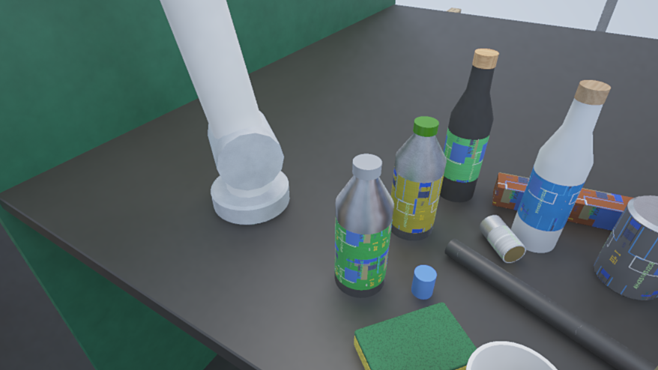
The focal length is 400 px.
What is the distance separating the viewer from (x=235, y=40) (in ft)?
1.588

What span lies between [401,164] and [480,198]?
210mm

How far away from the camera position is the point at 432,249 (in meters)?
0.563

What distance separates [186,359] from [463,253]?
106.6 cm

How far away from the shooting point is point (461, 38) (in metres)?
1.342

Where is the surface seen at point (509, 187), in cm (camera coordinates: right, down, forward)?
(27.7, 0.4, 61.6)

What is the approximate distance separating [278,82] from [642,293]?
0.855 m

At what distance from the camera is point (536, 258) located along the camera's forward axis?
54.9 cm

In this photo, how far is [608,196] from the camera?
1.963 feet

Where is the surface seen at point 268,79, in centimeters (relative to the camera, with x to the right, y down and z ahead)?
(-15.9, -28.0, 106.2)

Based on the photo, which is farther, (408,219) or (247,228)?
(247,228)

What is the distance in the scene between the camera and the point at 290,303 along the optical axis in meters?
0.489

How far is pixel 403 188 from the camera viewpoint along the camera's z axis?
53.1cm

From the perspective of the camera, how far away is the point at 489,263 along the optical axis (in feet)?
1.667

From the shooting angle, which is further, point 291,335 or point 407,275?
point 407,275

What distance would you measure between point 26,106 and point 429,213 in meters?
0.665

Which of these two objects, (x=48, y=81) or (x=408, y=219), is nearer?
(x=408, y=219)
